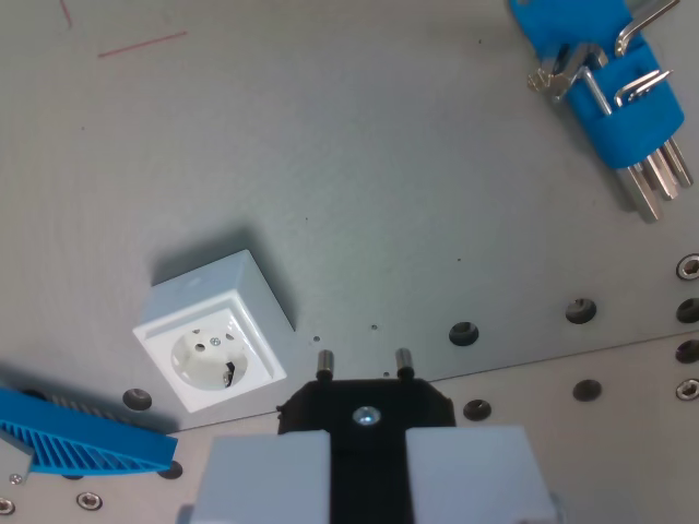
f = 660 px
depth at point <440, 364>	0.410 m
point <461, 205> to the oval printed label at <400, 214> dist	can't see any oval printed label
